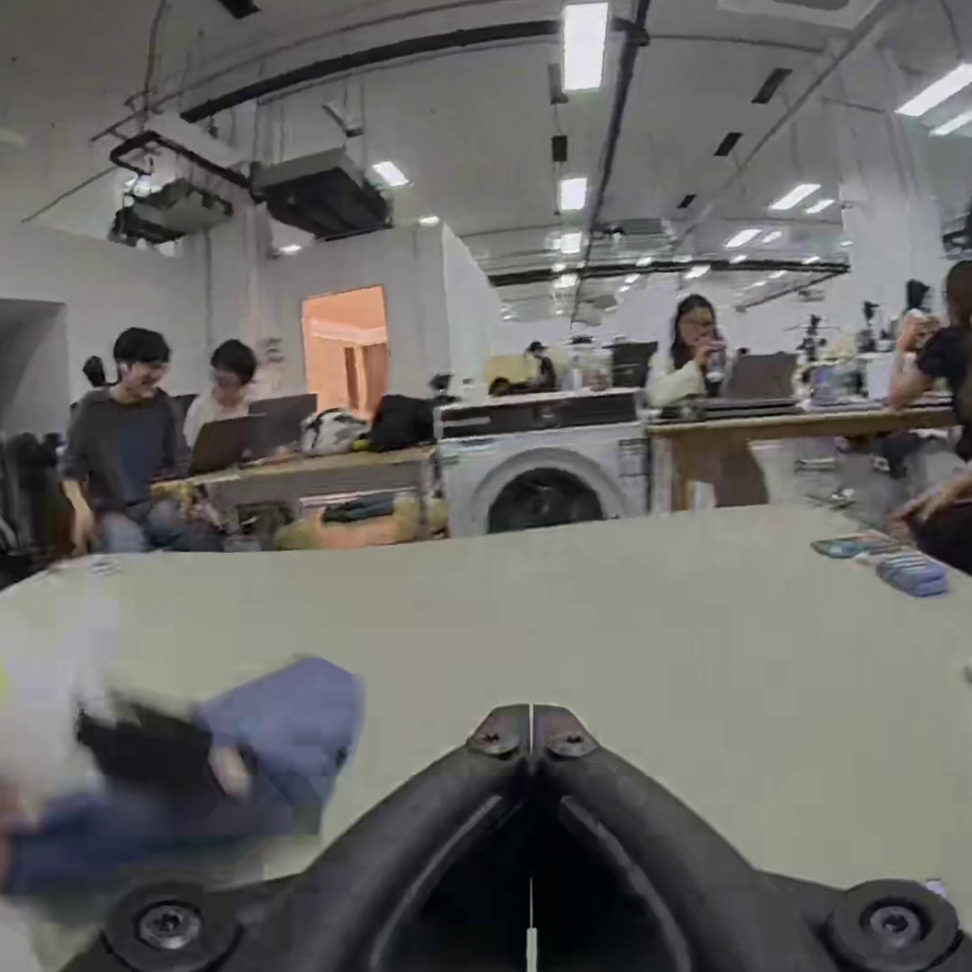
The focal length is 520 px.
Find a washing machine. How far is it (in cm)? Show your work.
Location: (531, 459)
Opposite edges: (441, 471), (648, 447)
Apparent size = sqrt((648 - 441)**2 + (471 - 447)**2) = 208 px
Actual size ~ 60.7 cm
Depth = focal length * actual size / apparent size = 520 * 60.7 / 208 = 151.8 cm
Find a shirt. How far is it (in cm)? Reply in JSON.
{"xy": [120, 449], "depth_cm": 160.2}
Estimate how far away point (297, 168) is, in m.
4.465
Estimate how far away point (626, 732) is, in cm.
43.3
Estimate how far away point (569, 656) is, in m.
0.586
